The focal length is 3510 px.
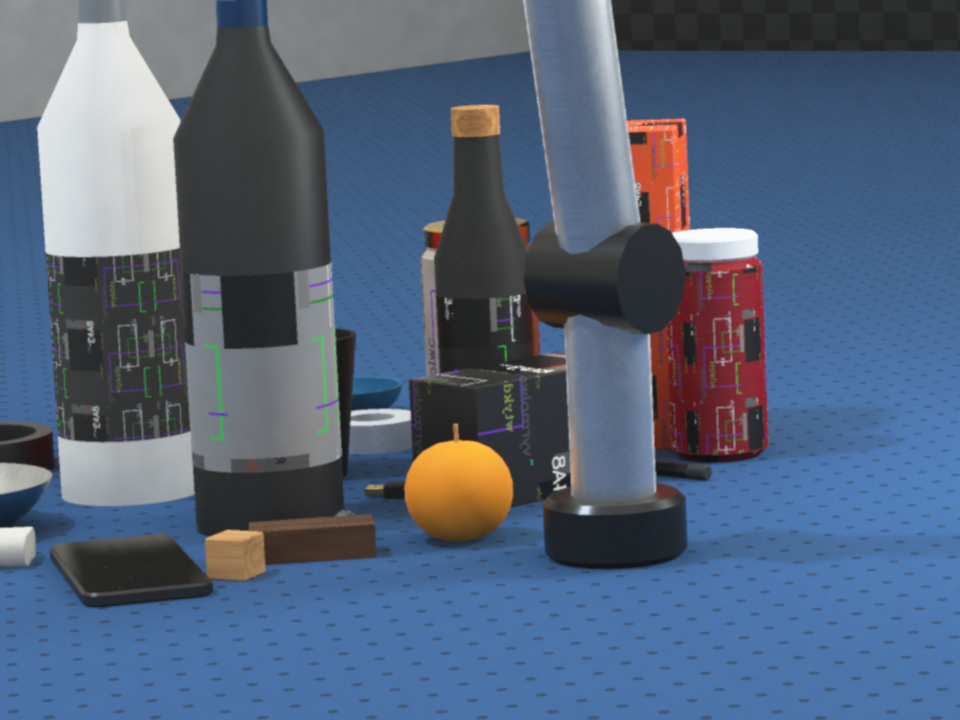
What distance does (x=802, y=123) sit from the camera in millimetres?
4587

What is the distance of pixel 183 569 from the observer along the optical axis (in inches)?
75.89

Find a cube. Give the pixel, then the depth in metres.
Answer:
(235,555), 1.926 metres

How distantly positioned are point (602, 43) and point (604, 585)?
0.289m

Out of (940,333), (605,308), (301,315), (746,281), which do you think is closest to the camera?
(605,308)

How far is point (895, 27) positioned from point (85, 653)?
4.238 m

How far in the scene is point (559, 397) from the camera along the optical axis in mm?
2120

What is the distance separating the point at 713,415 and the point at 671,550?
293 mm

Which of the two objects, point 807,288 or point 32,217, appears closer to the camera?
point 807,288

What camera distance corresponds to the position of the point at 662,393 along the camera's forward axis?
7.419 ft

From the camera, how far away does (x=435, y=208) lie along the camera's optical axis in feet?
12.378

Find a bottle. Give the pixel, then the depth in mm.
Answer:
(114,272), 2143 mm

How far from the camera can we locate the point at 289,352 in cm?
202.7

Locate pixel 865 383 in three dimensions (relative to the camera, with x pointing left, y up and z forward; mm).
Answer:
(-273, -17, 2492)

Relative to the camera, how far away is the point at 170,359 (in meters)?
2.165

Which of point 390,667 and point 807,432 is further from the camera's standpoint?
point 807,432

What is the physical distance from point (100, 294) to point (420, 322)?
0.783 m

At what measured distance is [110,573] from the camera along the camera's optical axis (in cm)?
192.6

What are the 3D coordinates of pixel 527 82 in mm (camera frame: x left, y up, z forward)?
(-75, 438, 5546)
